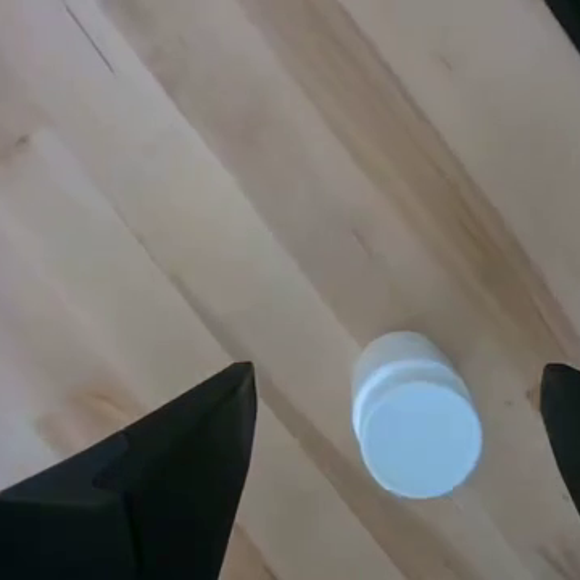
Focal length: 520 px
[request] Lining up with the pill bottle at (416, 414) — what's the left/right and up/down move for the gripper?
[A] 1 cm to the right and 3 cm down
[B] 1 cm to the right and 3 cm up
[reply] A
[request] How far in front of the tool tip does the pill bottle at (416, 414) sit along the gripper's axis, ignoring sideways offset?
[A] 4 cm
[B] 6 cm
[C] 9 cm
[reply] A
